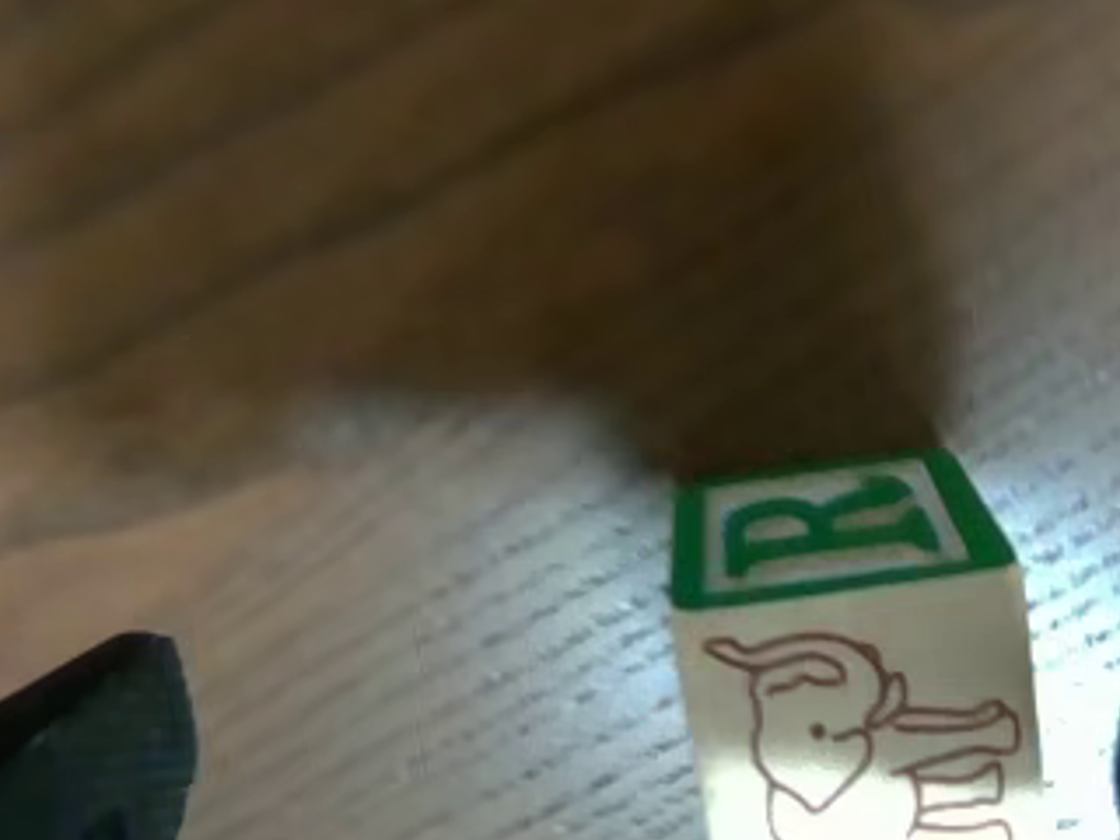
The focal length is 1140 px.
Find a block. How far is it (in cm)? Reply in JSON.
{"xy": [841, 589], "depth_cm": 9.4}
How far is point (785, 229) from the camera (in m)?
0.117
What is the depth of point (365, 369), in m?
0.122
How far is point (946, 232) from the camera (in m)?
0.117
